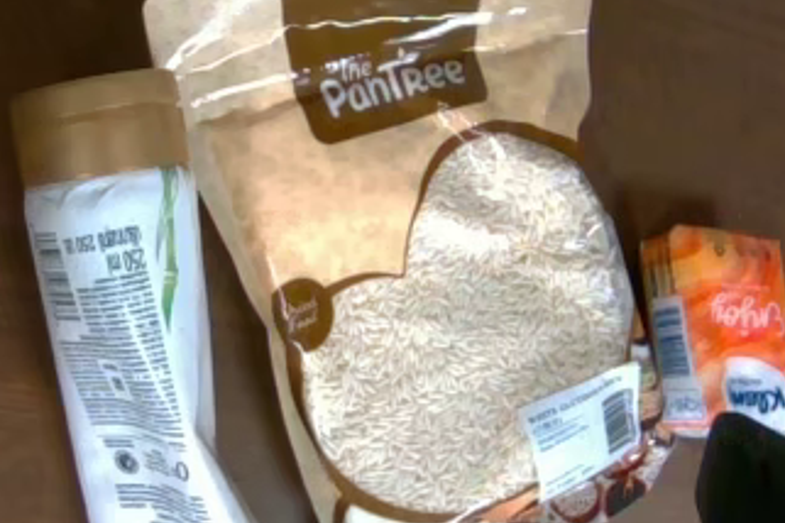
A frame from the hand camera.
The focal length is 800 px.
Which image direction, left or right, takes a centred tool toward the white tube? left
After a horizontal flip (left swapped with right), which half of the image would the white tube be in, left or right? right
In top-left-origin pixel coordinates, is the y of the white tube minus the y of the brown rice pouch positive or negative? positive
